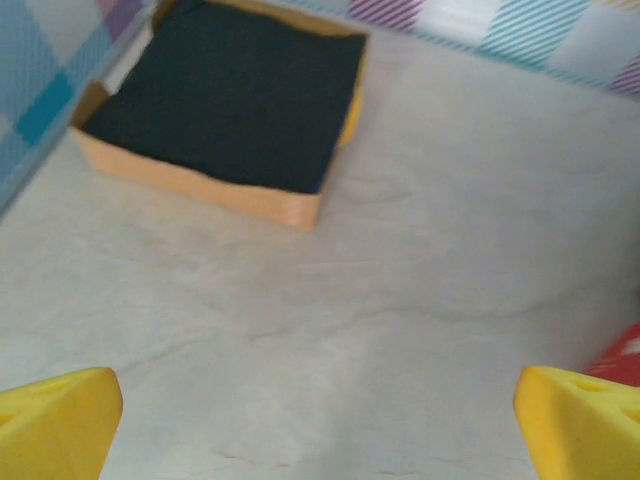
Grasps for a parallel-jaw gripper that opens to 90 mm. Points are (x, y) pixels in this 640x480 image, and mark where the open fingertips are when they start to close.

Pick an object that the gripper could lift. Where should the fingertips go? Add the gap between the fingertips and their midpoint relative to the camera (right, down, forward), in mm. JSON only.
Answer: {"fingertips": [[187, 194], [203, 152]], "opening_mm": 41, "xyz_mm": [-92, -53, 307]}

